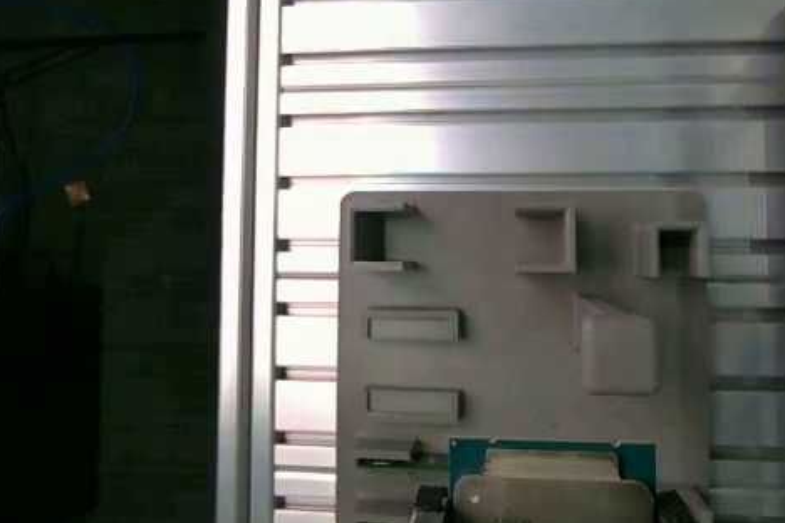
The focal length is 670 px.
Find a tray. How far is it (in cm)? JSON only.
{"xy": [524, 314], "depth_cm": 39.7}
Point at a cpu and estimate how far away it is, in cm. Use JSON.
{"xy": [549, 522], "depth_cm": 14.6}
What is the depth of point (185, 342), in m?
1.382
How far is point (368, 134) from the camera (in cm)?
41.6
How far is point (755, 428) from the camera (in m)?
0.384
